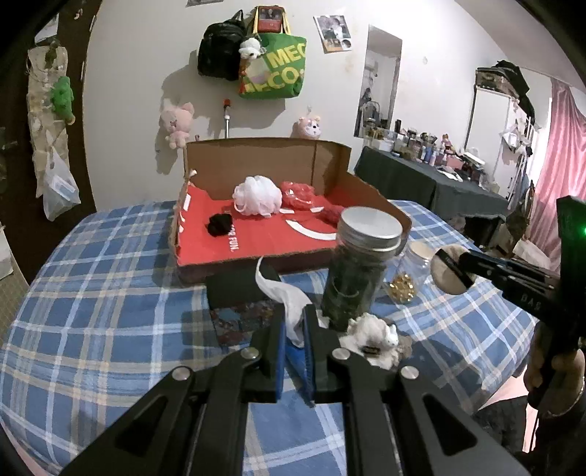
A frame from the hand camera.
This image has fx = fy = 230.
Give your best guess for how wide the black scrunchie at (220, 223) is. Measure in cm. 5 cm.
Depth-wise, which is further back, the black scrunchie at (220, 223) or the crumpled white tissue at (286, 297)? The black scrunchie.
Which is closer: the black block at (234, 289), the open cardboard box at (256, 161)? The black block.
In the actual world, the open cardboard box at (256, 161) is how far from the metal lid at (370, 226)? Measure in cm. 35 cm.
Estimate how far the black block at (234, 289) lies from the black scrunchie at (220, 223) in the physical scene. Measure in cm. 19 cm.
